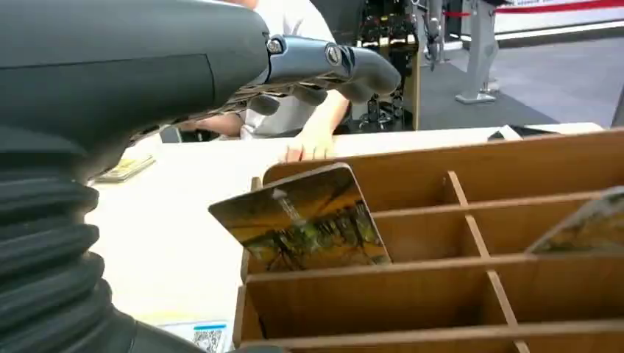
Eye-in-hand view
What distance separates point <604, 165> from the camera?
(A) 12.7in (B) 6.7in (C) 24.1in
(B)
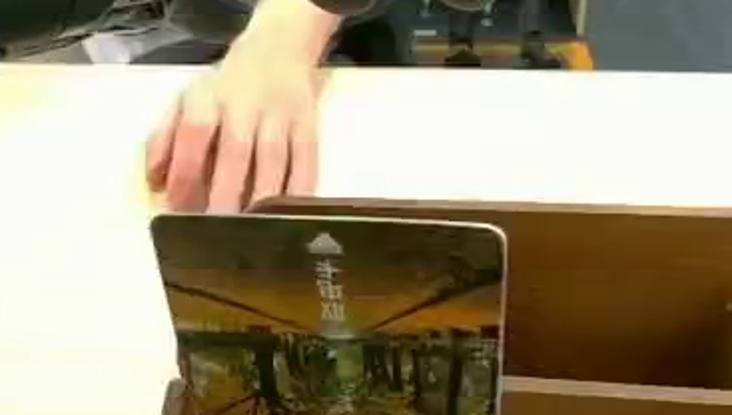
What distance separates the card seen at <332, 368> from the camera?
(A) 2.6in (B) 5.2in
(B)
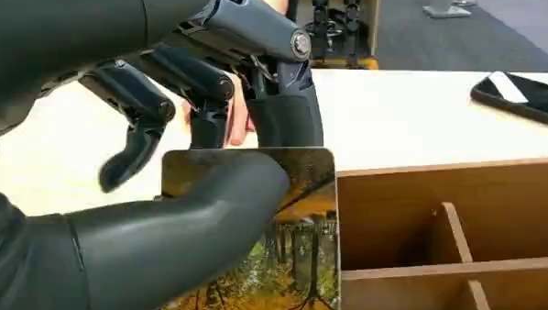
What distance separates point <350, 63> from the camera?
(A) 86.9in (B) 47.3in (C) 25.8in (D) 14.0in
(A)
